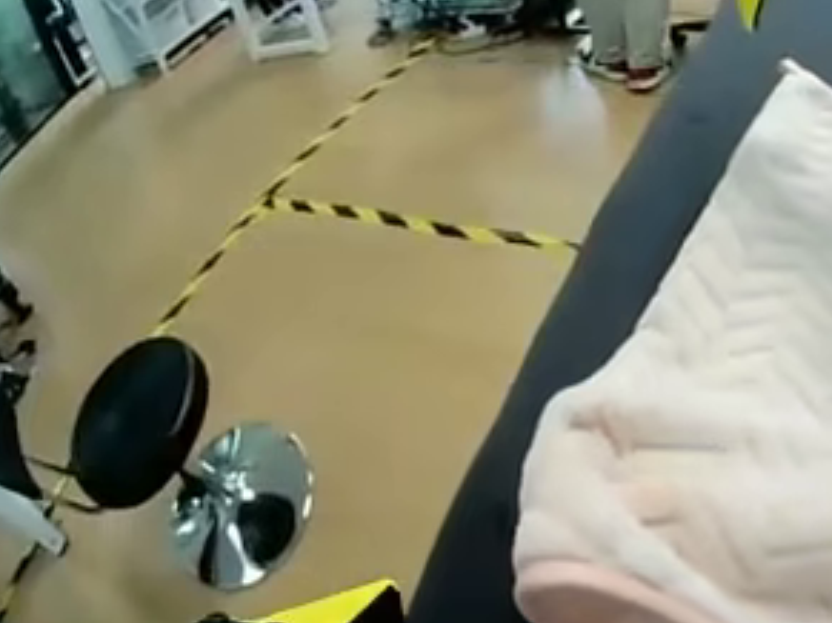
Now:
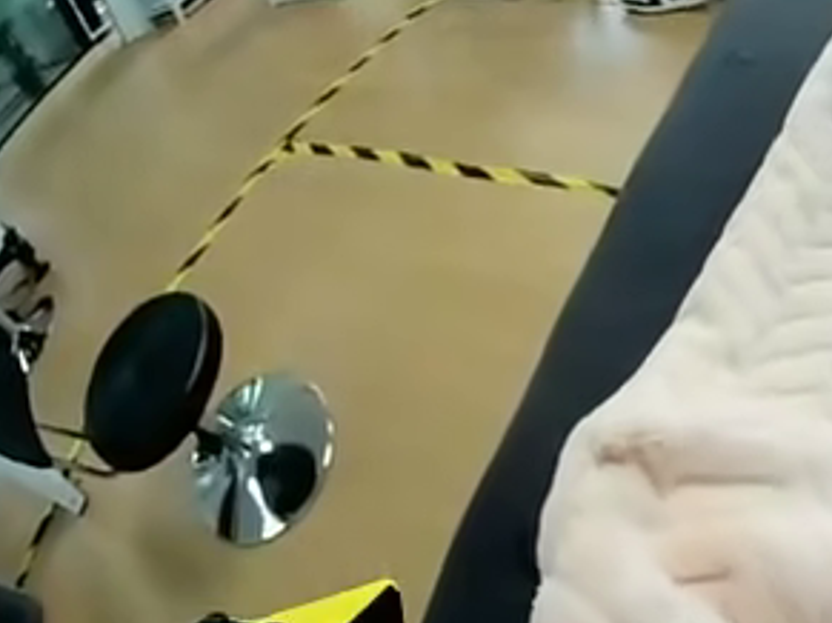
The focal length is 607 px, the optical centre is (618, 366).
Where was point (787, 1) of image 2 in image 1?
[738, 63]
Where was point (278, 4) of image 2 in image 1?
[260, 60]
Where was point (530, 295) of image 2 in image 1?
[504, 349]
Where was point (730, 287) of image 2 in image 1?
[681, 302]
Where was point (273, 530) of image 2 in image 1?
[252, 576]
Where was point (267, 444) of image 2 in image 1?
[248, 492]
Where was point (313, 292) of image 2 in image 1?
[292, 345]
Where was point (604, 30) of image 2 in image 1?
[573, 92]
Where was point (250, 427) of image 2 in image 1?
[232, 474]
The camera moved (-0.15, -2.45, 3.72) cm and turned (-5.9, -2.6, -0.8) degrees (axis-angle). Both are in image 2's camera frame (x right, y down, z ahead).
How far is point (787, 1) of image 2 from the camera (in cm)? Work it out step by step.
In image 1: (738, 63)
Lens distortion: too large to triangulate
Estimated depth ≈ 35.1 cm
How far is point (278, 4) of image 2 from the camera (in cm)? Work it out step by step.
In image 1: (260, 60)
Lens distortion: too large to triangulate
Estimated depth ≈ 227.1 cm
